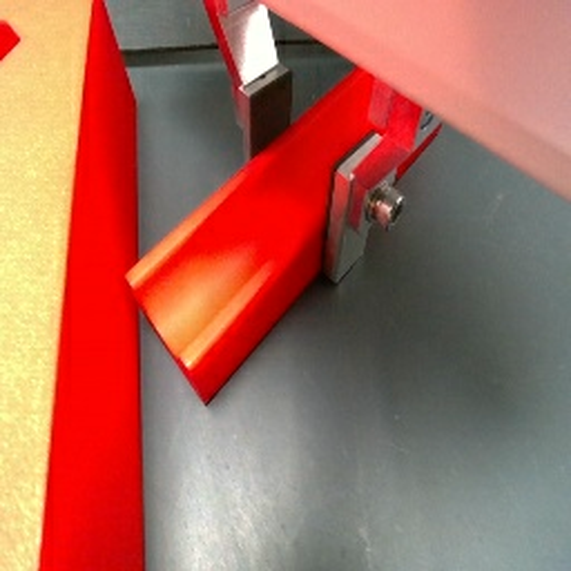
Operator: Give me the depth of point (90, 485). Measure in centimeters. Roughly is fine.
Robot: 8 cm.
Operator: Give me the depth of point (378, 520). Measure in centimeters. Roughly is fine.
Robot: 10 cm.
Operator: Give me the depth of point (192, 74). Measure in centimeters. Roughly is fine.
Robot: 21 cm.
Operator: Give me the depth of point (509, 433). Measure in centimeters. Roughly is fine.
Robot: 11 cm.
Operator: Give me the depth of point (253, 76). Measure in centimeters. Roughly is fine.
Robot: 13 cm.
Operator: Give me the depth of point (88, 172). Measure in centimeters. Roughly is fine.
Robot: 11 cm.
